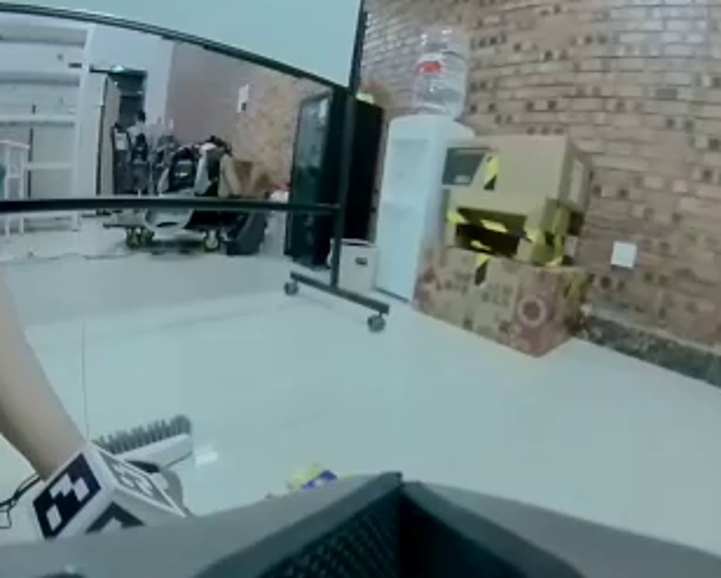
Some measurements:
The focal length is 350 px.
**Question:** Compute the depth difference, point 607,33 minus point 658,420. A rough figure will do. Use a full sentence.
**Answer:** The distance from the camera to point 607,33 exceeds that to point 658,420 by 35 centimeters.

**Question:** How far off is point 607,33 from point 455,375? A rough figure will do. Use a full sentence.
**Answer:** As the crow flies, point 455,375 to point 607,33 is 152 centimeters.

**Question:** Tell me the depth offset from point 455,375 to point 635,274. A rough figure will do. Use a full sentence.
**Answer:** The extra depth of point 635,274 over point 455,375 is 19 centimeters.

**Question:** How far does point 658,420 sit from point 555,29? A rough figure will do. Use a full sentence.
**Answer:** As the crow flies, point 555,29 to point 658,420 is 163 centimeters.

